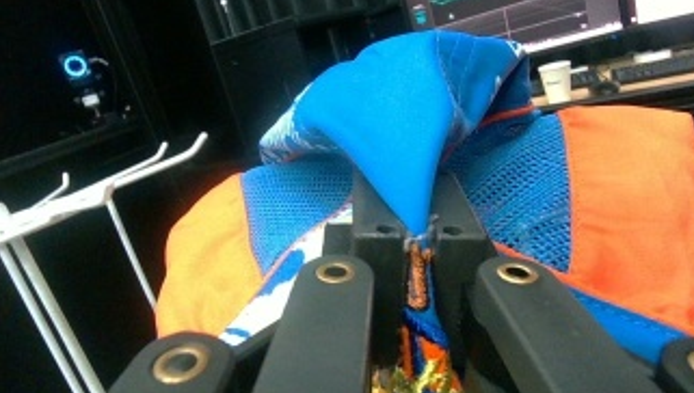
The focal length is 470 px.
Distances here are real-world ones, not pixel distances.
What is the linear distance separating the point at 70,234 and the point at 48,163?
0.667 feet

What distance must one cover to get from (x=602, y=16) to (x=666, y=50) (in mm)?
204

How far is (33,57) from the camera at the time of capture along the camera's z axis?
1294 millimetres

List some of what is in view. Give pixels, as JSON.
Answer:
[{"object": "blue cloth", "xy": [403, 124]}]

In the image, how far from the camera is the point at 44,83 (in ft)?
4.29

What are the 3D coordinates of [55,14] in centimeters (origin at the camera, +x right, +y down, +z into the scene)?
(-84.9, -53.2, 134.5)

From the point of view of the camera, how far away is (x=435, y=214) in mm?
91

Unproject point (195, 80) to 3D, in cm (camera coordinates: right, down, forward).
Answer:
(-54.7, -41.9, 168.7)

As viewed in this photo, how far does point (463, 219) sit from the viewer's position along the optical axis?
8.8 centimetres

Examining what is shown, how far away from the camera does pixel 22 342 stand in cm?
114.5

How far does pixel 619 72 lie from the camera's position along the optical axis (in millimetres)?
1202

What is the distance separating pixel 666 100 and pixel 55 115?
1.50 metres

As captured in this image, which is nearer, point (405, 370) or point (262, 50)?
point (405, 370)

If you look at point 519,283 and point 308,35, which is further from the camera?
point 308,35

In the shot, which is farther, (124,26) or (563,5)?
(124,26)

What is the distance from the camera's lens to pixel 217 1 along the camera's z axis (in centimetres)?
231.3

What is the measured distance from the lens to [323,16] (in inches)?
65.13

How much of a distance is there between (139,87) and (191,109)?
207mm
